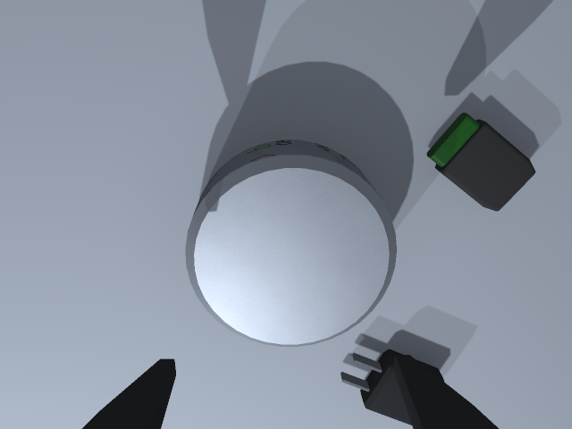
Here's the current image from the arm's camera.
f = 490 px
Camera distance of the plug @ (382, 385)? A rough figure will do.
Around 0.24 m
Estimate the distance that separates the point at (104, 37) and the plug @ (382, 385). A rough figure will do.
Around 0.20 m
what is distance of the can @ (290, 245) to the camera
A rough figure will do.
Around 0.19 m
Would you say the point at (332, 358) lies more than 0.1 m from where the camera is? (Y/N)
Y
